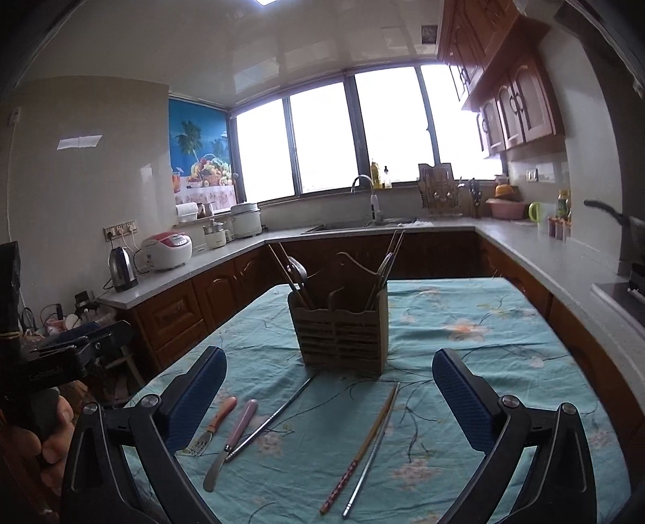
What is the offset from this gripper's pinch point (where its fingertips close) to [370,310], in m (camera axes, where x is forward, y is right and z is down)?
(0.212, 0.059, 0.012)

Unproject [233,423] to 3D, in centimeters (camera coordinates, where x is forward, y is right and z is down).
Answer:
(29.4, -13.5, 21.2)

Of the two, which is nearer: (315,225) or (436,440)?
(436,440)

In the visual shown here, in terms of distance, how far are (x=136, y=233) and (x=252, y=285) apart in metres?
0.90

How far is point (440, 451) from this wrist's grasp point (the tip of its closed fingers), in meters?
0.22

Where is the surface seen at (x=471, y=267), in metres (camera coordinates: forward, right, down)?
(1.332, 0.874, -0.057)

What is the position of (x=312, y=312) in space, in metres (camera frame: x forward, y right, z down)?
(0.378, -0.024, 0.055)

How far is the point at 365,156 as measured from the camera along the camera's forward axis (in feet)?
6.54

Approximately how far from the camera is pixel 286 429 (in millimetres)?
285

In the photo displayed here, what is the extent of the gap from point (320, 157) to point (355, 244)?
1.12m

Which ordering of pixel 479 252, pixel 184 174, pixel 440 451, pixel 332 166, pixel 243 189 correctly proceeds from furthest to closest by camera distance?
pixel 243 189
pixel 332 166
pixel 184 174
pixel 479 252
pixel 440 451

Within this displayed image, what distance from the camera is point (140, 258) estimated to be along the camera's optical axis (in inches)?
49.19

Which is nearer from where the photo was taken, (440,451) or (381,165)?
(440,451)

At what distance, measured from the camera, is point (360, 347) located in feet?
1.21

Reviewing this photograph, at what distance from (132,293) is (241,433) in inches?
39.41

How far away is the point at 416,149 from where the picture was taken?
6.041 feet

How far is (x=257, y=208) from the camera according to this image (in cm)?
207.2

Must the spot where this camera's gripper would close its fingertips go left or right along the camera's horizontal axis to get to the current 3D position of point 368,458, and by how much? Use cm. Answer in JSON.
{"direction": "right", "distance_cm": 4.6}

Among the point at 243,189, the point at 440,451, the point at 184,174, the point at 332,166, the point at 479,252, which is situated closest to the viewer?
the point at 440,451

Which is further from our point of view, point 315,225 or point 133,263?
point 315,225

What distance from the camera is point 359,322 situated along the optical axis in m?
0.35

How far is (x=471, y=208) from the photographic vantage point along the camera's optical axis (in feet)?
5.08

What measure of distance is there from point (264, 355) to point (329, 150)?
2.10 meters

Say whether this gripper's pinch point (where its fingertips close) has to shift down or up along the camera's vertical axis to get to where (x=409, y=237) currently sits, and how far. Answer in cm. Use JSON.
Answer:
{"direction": "up", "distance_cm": 26.8}

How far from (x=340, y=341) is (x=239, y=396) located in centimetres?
18.9

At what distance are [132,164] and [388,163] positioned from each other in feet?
6.59

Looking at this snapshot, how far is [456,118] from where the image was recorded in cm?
161.3
